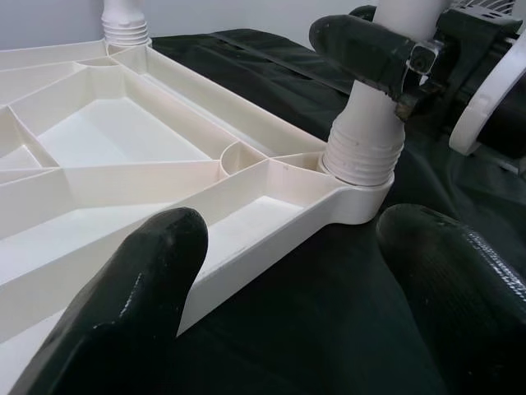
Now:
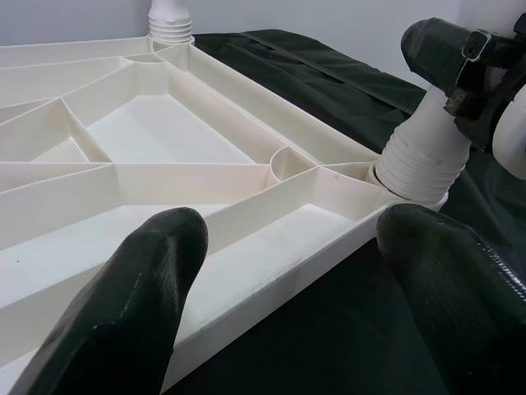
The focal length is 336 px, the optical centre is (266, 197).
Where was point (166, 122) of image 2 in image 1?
[123, 125]
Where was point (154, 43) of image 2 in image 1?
[110, 46]
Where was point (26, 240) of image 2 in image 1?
out of view
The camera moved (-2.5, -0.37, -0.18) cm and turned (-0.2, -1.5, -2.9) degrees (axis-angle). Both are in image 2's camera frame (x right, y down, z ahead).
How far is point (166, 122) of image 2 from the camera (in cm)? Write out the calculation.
Same point in image 1: (123, 125)
Lens distortion: small
Without the rotation = (123, 125) rotated by (0.2, 1.5, 2.9) degrees = (137, 118)
Shift in x = 137 - 166 = -29 px
Pixels from centre = 137 - 266 = -129 px
Depth = (focal length * move right - pixels from centre * move ahead) / shift = (336 * (-2.5) - (-129) * (-0.18)) / (-29) = (-840 - 23.22) / (-29) = -863.22 / (-29) = 29.8 cm
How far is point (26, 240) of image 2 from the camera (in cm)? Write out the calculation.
Same point in image 1: out of view, so can't triangulate
Depth ≈ 17.8 cm
